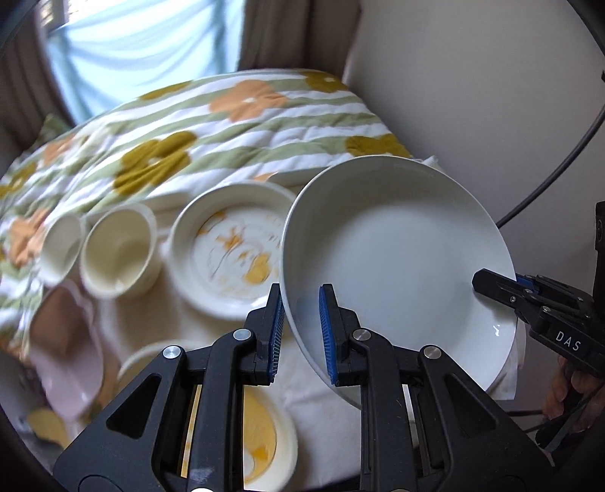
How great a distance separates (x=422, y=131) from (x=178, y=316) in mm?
919

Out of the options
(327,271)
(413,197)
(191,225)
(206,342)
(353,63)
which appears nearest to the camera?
(327,271)

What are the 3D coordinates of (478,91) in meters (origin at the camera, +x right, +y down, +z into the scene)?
(0.525, -0.424, 0.441)

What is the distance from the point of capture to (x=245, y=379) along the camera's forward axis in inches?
2.55

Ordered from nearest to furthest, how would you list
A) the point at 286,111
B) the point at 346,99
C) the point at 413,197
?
the point at 413,197, the point at 286,111, the point at 346,99

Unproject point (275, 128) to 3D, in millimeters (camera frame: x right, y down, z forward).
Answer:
(-85, -330, 679)

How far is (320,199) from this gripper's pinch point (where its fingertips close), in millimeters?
55

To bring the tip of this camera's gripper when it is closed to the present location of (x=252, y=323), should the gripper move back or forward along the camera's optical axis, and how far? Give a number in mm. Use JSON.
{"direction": "back", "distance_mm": 45}

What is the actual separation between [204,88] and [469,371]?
105.4 centimetres

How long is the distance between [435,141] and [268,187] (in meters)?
0.714

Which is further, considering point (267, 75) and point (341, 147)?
point (267, 75)

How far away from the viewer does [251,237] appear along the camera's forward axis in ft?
0.914

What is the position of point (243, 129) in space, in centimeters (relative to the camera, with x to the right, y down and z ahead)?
(-18.2, -32.2, 65.3)

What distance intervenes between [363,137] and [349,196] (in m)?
0.651

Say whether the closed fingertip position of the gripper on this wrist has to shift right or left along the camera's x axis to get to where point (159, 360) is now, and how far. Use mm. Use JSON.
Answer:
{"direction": "left", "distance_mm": 49}

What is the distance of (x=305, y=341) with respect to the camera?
0.349ft

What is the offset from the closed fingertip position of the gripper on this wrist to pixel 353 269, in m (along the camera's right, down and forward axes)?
(0.030, -0.014, 0.003)

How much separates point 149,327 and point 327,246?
0.745 ft

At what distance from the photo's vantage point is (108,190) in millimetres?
485

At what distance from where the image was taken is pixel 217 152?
1.916 ft

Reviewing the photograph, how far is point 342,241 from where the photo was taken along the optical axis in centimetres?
13.7

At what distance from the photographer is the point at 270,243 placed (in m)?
0.279

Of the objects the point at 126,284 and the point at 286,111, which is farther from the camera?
the point at 286,111

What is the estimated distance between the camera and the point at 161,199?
0.258 meters

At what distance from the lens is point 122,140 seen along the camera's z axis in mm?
601

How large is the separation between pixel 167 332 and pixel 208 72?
4.439 ft

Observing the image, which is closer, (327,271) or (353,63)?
(327,271)
